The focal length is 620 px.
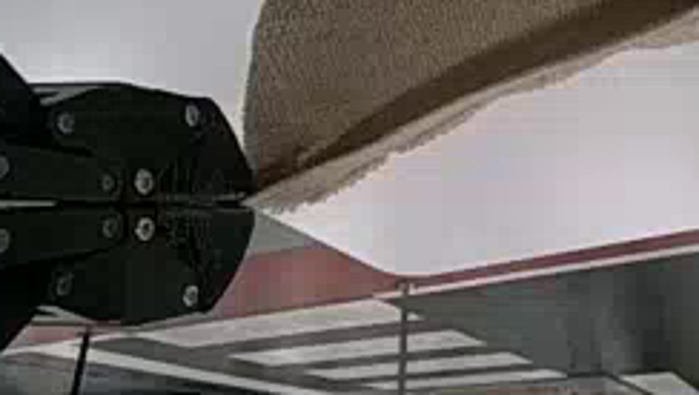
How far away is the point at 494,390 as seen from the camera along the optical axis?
6762mm

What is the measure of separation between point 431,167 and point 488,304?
3526 mm

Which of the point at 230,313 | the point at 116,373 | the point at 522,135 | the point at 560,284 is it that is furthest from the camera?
the point at 116,373

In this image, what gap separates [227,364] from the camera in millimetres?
5975

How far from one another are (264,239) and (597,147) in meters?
2.74

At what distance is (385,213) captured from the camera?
1.555ft

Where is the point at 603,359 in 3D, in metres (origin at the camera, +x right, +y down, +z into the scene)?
(2.183, 1.406, 5.084)

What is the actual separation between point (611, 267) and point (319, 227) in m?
2.88

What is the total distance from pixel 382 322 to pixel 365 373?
2107mm

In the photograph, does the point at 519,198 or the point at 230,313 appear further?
the point at 230,313

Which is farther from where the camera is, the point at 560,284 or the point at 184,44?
the point at 560,284

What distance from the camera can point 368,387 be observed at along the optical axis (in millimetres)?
6873

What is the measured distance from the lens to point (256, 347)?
5.20m

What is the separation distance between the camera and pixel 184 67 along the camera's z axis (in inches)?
12.98

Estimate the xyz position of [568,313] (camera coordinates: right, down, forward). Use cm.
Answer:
(141.6, 75.5, 385.7)

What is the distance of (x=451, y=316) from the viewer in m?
4.04

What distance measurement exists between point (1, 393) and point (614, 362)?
7.04m

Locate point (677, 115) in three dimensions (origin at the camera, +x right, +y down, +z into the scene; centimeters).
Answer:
(18.1, -4.6, 31.9)

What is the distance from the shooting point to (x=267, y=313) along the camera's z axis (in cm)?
427.9

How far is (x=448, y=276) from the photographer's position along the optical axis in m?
3.32

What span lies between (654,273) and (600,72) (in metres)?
3.15

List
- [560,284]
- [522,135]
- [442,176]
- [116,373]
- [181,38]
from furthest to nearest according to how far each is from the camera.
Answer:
[116,373], [560,284], [442,176], [522,135], [181,38]

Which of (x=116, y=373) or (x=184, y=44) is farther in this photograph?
(x=116, y=373)
